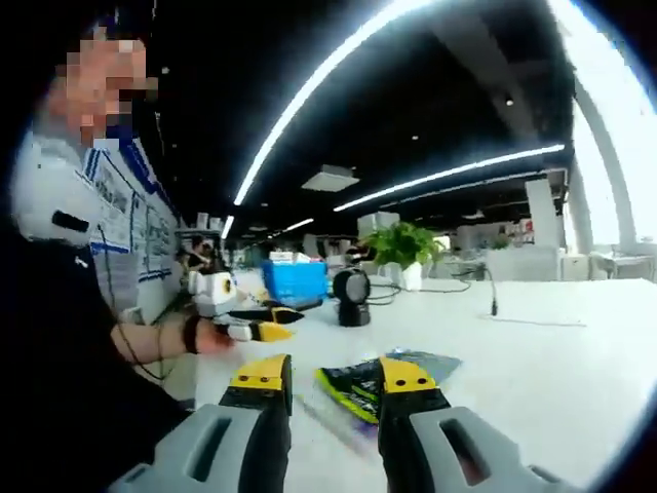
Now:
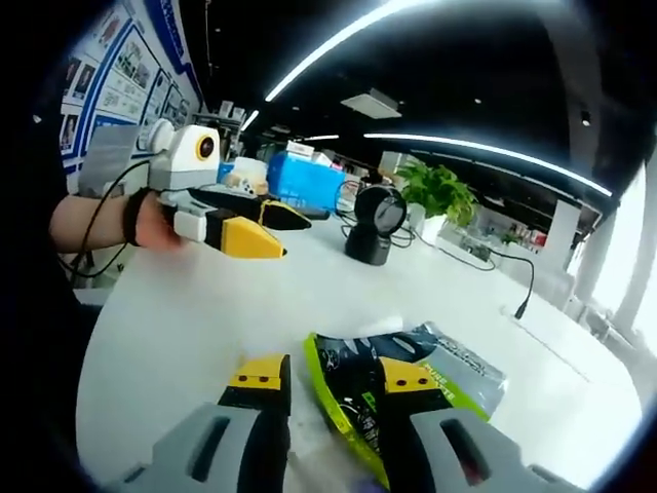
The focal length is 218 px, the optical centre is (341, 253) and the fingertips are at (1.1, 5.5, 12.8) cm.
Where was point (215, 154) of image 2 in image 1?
[233, 287]
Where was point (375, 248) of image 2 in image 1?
[359, 313]
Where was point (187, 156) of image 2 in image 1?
[220, 293]
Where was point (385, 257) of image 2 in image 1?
[368, 317]
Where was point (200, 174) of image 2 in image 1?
[229, 301]
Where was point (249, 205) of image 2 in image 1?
[266, 314]
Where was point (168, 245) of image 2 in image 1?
[219, 347]
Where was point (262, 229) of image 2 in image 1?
[278, 325]
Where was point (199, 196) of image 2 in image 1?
[235, 315]
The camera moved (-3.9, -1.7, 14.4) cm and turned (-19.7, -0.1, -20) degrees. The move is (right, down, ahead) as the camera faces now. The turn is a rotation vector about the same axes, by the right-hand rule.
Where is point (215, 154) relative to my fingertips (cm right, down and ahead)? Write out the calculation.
Match in image 1: (233, 287)
Lens distortion: too large to triangulate
Estimated depth ≈ 18.3 cm
Right of the camera ≈ -13.3 cm
Down from the camera ≈ -10.4 cm
From the fingertips = (right, down, depth) - fingertips = (-13.3, -10.4, 18.3) - (1.1, 5.5, 12.8) = (-14.4, -15.9, 5.5) cm
If I closed now, would that point be between the fingertips? no
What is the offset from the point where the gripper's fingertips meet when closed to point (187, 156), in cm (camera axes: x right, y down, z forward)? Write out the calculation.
Match in image 1: (220, 293)
Lens distortion: too large to triangulate
Estimated depth ≈ 14.7 cm
Right of the camera ≈ -14.1 cm
Down from the camera ≈ -8.8 cm
From the fingertips = (right, down, depth) - fingertips = (-14.1, -8.8, 14.7) - (1.1, 5.5, 12.8) = (-15.2, -14.3, 1.9) cm
If I closed now, would that point be between the fingertips? no
